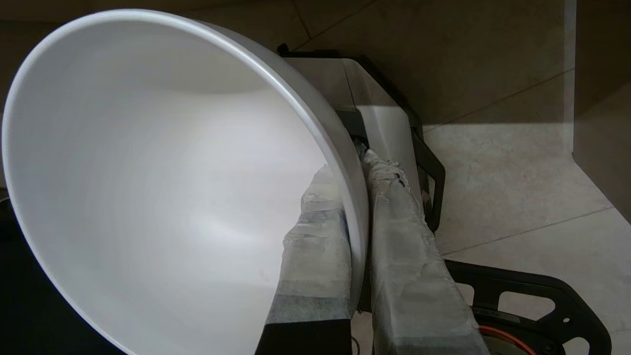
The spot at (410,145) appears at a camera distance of 28in.
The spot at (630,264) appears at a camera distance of 32in.
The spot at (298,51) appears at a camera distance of 34in.
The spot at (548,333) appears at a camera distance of 10in.
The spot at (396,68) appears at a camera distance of 33in.
